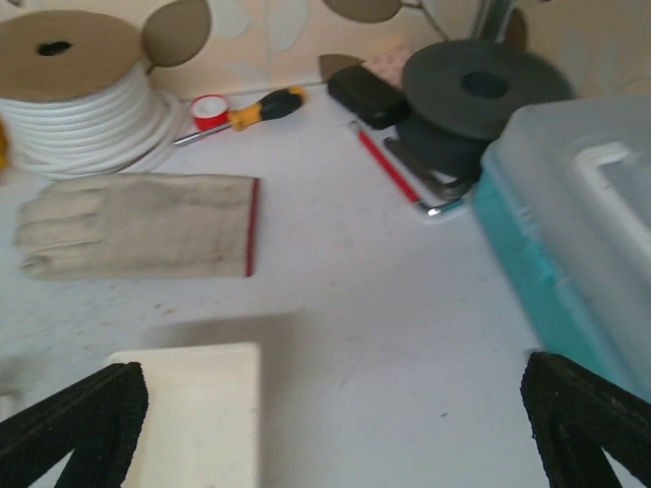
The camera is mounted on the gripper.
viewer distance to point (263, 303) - 38.1 centimeters
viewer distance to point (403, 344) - 35.6 centimeters
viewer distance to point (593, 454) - 7.8 centimeters
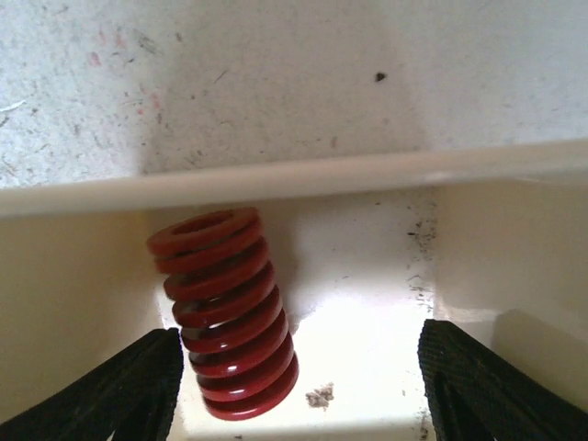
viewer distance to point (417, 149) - 10.6 centimeters
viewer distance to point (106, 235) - 10.8 centimeters
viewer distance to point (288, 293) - 11.8 centimeters
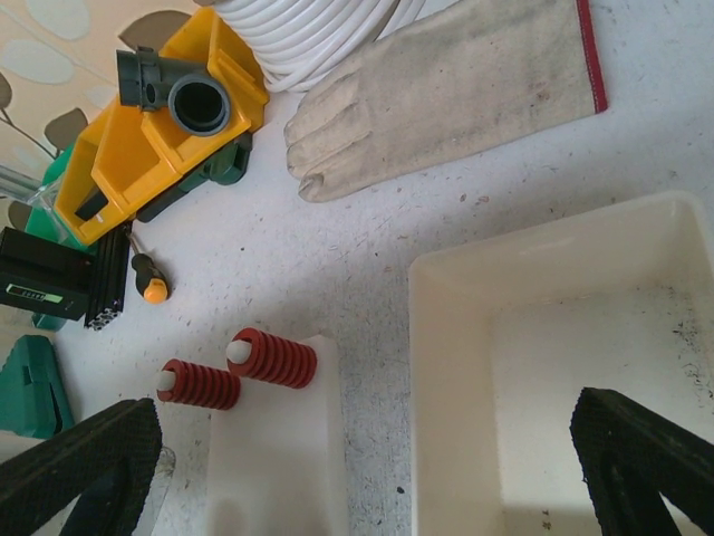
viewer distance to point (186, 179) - 51.1 centimeters
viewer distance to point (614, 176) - 22.6 centimeters
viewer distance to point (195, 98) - 42.7 centimeters
